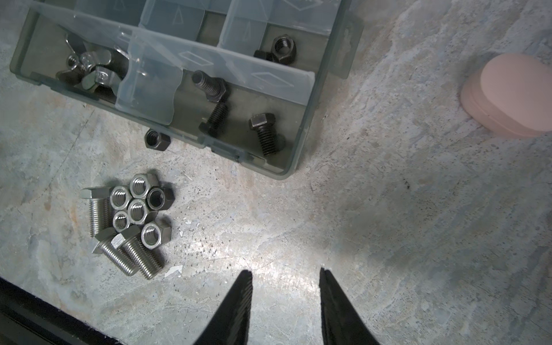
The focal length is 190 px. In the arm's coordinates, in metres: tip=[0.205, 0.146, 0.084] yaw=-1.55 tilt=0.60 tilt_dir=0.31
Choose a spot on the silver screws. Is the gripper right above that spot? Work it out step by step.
Silver screws: pixel (118, 256)
Where the gripper would land: (298, 239)
Gap right in the picture: about -0.175 m
Gap up in the picture: about -0.018 m
Picture right, in the arm's axes = (cos(yaw), sin(yaw)) = (cos(-1.55), sin(-1.55)) = (0.021, -1.000)
Picture up, in the arm's axes = (-sin(yaw), cos(yaw)) = (1.000, 0.021)
Move = gap right * picture right + gap up * picture up = -0.175 * (0.021, -1.000) + (-0.018) * (1.000, 0.021) = (-0.022, 0.175) m
Target = tip + move = (0.205, 0.146) + (-0.022, 0.175) = (0.183, 0.321) m
Length of the move = sqrt((-0.022)^2 + 0.175^2) = 0.176 m
Lined up (within 0.02 m)? 0.176 >= 0.02, so no
